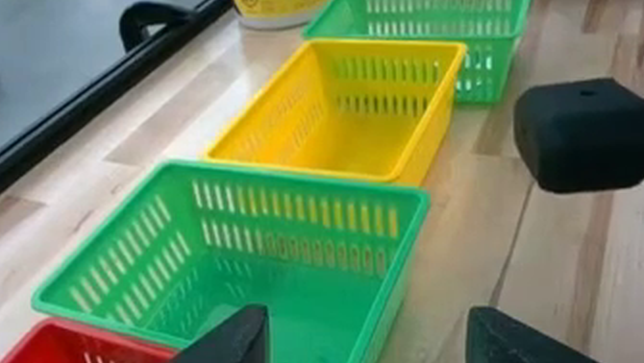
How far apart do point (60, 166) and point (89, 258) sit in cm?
20.6

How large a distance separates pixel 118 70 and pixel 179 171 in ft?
0.87

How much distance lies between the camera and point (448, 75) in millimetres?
373

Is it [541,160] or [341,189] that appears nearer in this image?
[541,160]

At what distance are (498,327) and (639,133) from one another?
0.14 m

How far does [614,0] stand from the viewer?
55.1 centimetres

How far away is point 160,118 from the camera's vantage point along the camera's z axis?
0.51 metres

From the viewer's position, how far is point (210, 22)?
65.0 cm

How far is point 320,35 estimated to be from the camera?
472mm

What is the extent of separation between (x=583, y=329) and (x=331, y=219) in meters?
0.13

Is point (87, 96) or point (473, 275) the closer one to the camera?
point (473, 275)

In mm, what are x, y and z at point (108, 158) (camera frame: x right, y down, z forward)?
(-161, -17, 469)

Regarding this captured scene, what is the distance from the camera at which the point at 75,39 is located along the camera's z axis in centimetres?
312.9

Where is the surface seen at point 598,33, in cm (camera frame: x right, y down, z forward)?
(22.1, -11.8, 50.7)

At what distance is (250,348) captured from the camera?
0.09m

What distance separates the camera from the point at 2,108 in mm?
2626

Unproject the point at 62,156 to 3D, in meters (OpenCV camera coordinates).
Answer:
(-0.201, -0.019, 0.482)

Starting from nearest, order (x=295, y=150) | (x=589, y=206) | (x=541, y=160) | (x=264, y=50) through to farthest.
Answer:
1. (x=541, y=160)
2. (x=589, y=206)
3. (x=295, y=150)
4. (x=264, y=50)

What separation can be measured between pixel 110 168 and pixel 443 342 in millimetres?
287

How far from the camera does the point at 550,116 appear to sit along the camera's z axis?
8.56 inches

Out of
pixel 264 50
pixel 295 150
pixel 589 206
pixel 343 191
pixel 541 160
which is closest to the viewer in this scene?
pixel 541 160

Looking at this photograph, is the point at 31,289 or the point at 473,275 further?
the point at 31,289

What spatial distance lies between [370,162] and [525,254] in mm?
127
